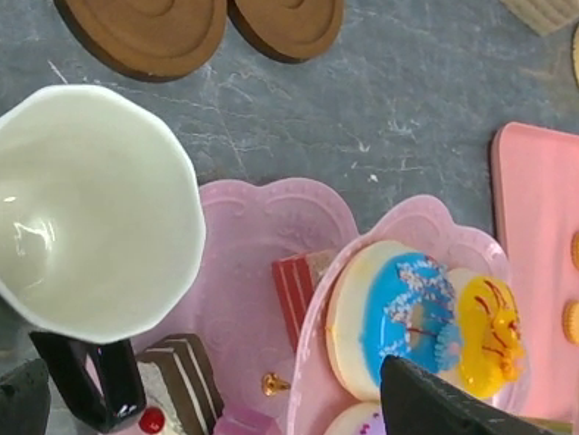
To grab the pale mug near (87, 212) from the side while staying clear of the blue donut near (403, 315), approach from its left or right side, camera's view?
left

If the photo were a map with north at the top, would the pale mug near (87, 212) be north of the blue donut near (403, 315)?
yes

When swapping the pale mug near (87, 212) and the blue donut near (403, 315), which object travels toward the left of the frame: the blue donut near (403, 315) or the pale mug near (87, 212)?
the blue donut

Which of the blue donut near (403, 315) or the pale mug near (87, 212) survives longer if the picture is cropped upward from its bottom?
the pale mug

